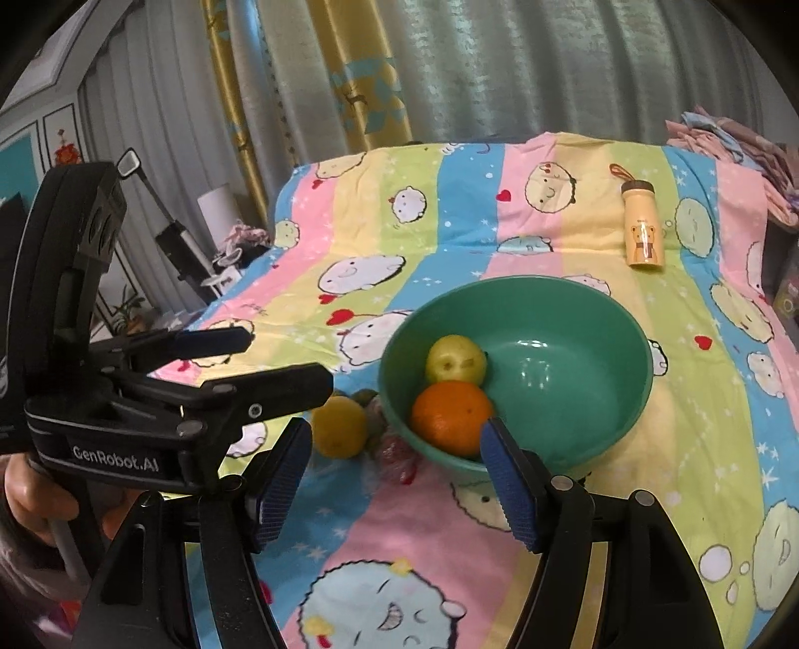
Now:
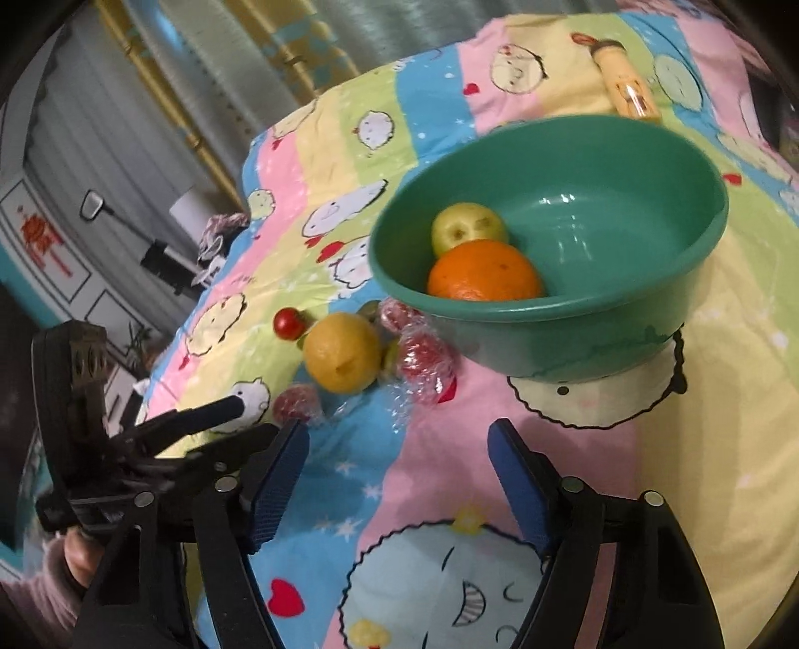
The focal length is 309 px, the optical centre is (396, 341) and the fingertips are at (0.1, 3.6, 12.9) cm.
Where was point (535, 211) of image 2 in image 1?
[514, 349]
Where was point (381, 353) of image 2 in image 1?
[366, 438]
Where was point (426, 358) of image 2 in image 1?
[399, 455]
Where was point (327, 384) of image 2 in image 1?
[322, 449]
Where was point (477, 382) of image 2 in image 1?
[429, 478]
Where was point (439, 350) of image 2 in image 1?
[409, 450]
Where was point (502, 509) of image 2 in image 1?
[425, 563]
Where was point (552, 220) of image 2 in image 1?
[524, 360]
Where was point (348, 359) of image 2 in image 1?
[340, 440]
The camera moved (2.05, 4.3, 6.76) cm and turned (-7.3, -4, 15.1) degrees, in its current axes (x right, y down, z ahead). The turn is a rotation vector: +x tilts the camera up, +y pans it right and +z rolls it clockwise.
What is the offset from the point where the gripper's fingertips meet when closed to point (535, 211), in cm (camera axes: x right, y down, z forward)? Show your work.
In image 1: (514, 349)
Lens distortion: too large to triangulate
Depth by eye ~ 21.8 cm
Right of the camera ~ 11.4 cm
Down from the camera ~ -10.7 cm
From the fingertips = (right, down, depth) - fingertips = (11.4, -10.7, 21.8) - (0.1, 3.6, 12.9) = (11.3, -14.3, 8.9) cm
Would closing now pinch that exact spot? no
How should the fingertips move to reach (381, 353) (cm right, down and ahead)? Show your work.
In image 1: (366, 438)
Lens distortion: too large to triangulate
Depth by eye ~ 19.2 cm
Right of the camera = (x - centre x) * depth / focal length = (381 - 396) * 19.2 / 309 = -0.9 cm
Down from the camera = (y - centre y) * depth / focal length = (353 - 341) * 19.2 / 309 = 0.7 cm
From the fingertips = (right, down, depth) - fingertips = (-0.9, 0.7, 19.2) - (0.1, 3.6, 12.9) = (-1.0, -2.9, 6.3) cm
Would closing now pinch that exact spot? no
